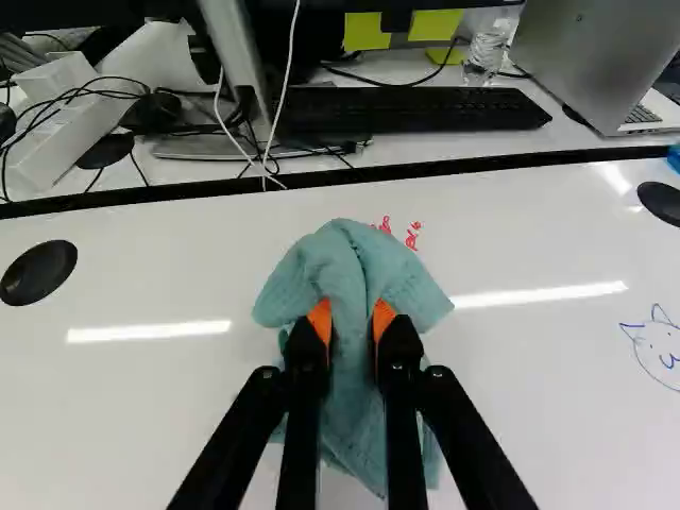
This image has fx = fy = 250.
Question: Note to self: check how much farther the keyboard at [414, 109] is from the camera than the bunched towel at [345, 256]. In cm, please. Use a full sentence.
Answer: From the camera, the keyboard at [414, 109] is more distant than the bunched towel at [345, 256] by 26cm.

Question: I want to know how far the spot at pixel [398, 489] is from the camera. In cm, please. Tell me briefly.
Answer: The spot at pixel [398, 489] sits 8cm from the camera.

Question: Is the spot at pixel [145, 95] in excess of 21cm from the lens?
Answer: yes

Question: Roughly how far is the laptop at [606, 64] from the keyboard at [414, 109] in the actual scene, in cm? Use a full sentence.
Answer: The laptop at [606, 64] and the keyboard at [414, 109] sit about 30cm from each other.

